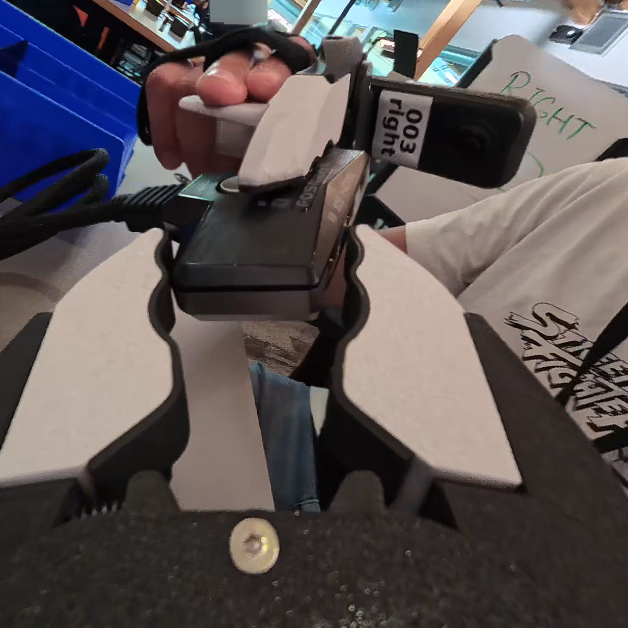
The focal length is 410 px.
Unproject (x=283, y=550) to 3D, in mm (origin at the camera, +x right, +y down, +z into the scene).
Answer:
(-4, 27, 53)

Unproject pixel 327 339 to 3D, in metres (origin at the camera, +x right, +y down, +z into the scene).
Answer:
(0.014, 0.032, 0.633)

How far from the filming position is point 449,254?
0.459 m

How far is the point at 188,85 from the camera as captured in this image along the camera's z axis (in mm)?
181

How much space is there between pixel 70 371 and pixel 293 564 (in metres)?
0.051

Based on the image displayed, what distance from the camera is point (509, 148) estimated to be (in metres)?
0.206

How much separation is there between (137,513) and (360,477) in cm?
3.1

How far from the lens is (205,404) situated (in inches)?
12.53

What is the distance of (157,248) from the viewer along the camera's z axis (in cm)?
10.6

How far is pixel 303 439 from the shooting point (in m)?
0.489

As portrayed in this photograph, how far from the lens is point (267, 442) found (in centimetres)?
46.9

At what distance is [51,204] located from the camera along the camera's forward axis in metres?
0.193

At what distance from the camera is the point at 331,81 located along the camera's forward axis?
0.144 m

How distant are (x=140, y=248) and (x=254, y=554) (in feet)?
0.259

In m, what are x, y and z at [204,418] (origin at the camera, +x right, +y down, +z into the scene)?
(-0.084, 0.075, 0.309)
